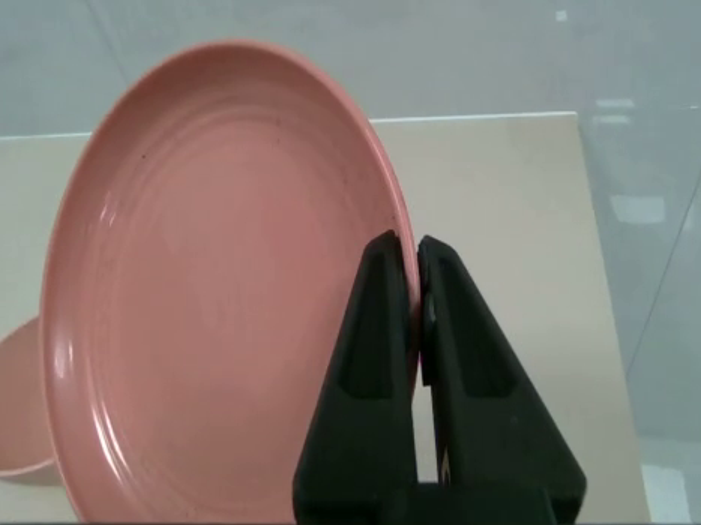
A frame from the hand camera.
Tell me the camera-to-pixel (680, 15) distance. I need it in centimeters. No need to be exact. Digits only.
50
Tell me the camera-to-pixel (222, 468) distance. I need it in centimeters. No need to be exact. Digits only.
16
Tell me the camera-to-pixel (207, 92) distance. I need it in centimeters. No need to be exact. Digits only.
17
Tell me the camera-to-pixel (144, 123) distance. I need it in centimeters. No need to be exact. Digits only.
18
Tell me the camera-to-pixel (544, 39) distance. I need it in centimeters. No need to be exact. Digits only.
55
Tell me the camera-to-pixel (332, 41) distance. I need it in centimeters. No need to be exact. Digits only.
62
